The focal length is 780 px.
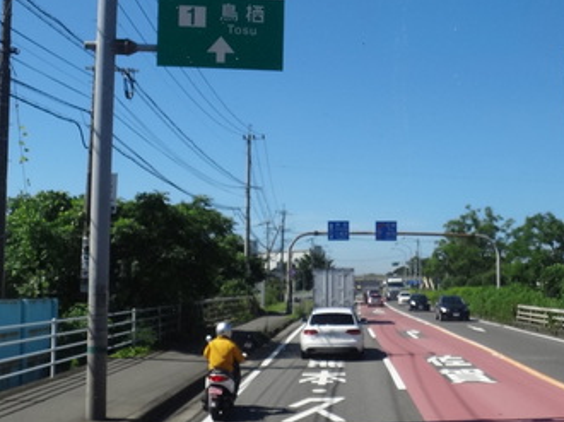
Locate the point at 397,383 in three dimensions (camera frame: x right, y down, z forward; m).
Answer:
(2.25, 3.38, 14.94)

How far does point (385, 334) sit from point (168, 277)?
39.9 feet

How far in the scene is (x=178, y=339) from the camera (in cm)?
2500

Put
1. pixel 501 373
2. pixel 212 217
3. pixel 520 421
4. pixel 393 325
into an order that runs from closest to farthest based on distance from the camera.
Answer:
1. pixel 520 421
2. pixel 501 373
3. pixel 212 217
4. pixel 393 325

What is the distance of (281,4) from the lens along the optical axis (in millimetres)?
10871

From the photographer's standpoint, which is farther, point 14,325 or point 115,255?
point 115,255

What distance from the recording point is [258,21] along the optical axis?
35.6 feet

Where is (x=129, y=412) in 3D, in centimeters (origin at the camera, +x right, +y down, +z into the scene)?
(-209, 277, 1081)

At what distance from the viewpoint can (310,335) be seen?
20734 millimetres

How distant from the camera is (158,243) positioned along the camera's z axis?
22497mm

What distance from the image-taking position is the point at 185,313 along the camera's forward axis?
26.9 m

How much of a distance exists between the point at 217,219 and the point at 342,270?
15.9 metres

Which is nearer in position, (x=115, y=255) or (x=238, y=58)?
(x=238, y=58)

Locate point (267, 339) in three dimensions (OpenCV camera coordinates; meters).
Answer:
(-0.51, 4.67, 28.27)

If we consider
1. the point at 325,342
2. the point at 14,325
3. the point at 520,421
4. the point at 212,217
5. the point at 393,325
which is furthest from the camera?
the point at 393,325

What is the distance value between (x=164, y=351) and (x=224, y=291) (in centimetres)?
2233

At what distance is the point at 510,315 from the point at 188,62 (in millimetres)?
34144

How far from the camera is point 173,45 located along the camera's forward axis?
10.7 metres

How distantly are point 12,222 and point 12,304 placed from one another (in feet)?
24.7

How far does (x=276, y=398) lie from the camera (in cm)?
1314

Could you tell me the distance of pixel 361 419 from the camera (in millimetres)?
10761

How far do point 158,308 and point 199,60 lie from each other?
41.5 ft

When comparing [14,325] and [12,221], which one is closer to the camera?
[14,325]
